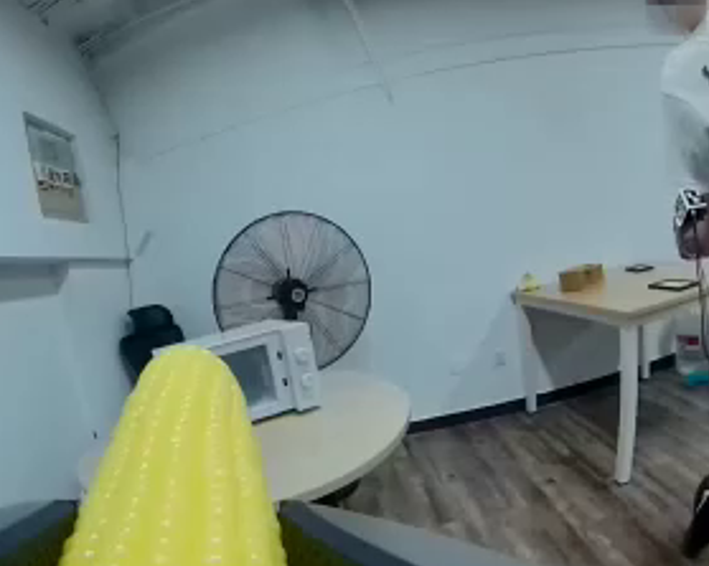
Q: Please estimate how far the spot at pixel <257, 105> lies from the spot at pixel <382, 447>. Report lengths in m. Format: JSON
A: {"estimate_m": 2.137}
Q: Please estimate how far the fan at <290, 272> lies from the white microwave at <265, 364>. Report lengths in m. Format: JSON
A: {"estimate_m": 0.815}
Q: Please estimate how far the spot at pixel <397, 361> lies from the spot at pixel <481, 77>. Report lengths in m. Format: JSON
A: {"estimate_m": 1.817}
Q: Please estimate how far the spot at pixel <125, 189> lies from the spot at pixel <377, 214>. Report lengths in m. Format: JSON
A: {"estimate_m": 1.605}
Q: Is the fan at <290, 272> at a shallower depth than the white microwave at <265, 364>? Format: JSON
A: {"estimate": false}
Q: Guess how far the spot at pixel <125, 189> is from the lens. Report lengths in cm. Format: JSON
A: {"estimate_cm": 217.1}
